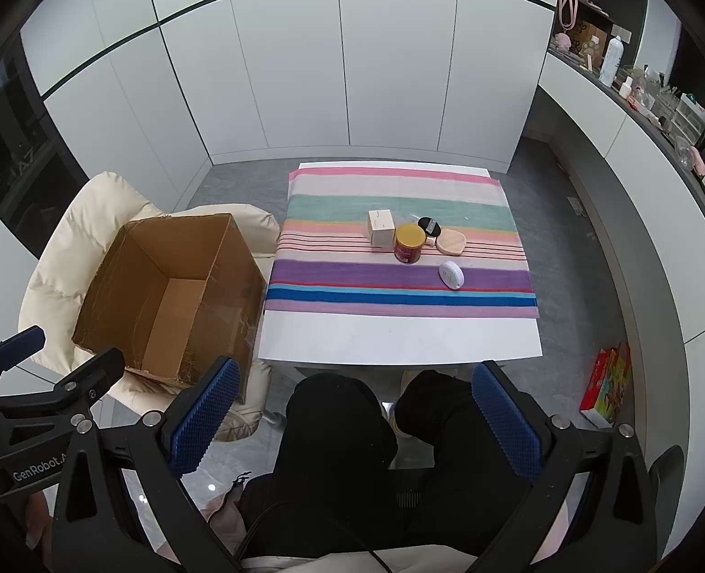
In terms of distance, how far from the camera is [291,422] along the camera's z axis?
0.36m

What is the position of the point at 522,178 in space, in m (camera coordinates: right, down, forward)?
(0.998, -0.630, 1.328)

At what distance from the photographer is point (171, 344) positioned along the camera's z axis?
20.43 inches

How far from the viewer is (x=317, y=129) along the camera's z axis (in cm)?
127.0

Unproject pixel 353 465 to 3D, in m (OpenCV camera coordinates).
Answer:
(0.001, 0.216, 0.287)

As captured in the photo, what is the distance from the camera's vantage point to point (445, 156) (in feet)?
4.36

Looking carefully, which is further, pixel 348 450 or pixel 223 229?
pixel 223 229

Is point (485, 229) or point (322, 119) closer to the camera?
point (485, 229)

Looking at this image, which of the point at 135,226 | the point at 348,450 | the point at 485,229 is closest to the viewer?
the point at 348,450

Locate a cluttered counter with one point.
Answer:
(647, 99)

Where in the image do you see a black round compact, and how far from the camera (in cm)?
(429,226), 54.8 cm

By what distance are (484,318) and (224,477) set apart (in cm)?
94.1

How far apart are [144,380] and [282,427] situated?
1.289 feet

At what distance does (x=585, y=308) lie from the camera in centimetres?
93.2

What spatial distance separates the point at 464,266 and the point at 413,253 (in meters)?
0.12

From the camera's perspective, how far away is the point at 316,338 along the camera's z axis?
48.7cm

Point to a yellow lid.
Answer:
[410,244]

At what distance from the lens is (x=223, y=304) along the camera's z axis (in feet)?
1.31

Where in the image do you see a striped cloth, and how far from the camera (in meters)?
(398, 285), 0.527 meters

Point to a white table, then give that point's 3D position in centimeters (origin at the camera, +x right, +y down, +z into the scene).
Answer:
[398, 339], at (8.1, 9.3, 47.9)

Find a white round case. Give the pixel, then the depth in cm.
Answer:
(451, 276), 48.9 cm

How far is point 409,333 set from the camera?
48.2 cm

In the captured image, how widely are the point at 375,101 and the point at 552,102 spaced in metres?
1.38
